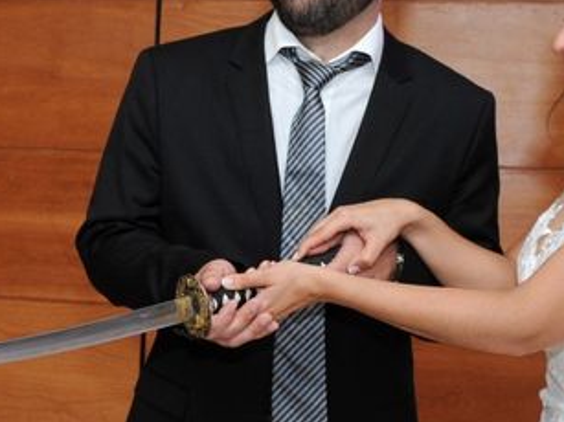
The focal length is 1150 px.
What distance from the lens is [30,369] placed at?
3620 millimetres

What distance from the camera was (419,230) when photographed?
1.91m

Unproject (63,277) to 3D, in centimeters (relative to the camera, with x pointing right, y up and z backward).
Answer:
(-68, -21, -356)

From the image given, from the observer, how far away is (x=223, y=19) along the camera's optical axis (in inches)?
135

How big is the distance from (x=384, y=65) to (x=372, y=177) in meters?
0.20

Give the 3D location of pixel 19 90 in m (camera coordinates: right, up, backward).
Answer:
(-0.82, 0.37, -3.52)

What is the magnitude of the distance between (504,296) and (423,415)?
6.27 feet

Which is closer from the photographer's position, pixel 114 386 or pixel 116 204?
pixel 116 204

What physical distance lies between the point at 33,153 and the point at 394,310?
80.7 inches

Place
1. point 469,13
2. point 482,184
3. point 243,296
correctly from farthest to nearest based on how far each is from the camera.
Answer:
point 469,13 > point 482,184 > point 243,296

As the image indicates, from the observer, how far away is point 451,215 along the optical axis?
2.04 m

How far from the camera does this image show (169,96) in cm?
196

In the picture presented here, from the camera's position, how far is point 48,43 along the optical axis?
11.5 feet

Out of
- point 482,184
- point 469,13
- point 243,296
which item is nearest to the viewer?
point 243,296

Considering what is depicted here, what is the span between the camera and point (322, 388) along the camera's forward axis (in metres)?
1.92

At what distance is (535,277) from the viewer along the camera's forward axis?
66.9 inches

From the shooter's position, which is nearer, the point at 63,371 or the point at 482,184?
the point at 482,184

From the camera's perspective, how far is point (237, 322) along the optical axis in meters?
1.71

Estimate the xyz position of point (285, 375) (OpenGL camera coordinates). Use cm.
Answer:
(0, -26, -191)

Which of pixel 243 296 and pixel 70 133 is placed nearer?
pixel 243 296

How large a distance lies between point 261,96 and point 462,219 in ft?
1.32

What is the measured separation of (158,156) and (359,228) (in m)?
0.37

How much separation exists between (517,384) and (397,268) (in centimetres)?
174
